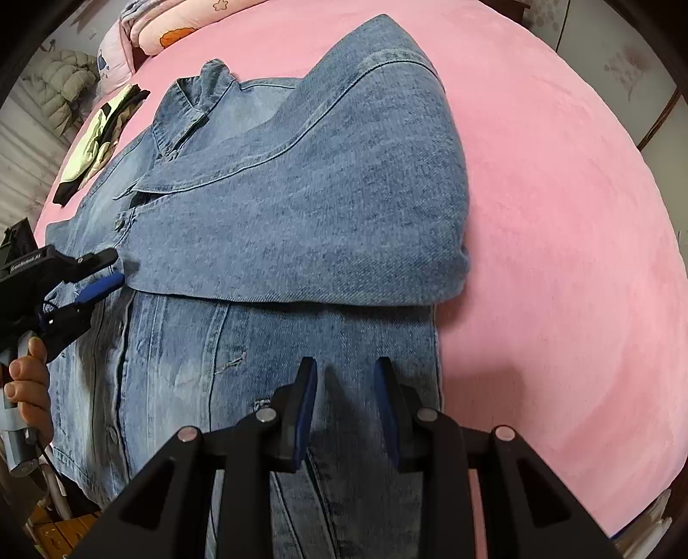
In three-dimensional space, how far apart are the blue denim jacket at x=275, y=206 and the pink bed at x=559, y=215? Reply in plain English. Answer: Measured point to point, the blue denim jacket at x=275, y=206 and the pink bed at x=559, y=215 are 22.2 centimeters apart.
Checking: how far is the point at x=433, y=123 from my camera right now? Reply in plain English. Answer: The depth of the point at x=433, y=123 is 11.9 centimeters.
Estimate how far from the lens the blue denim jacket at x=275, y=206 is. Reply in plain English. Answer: In camera coordinates, the blue denim jacket at x=275, y=206 has a depth of 16.4 centimeters.
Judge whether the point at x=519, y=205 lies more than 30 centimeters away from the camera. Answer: no
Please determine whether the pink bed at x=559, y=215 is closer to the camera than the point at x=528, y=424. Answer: no
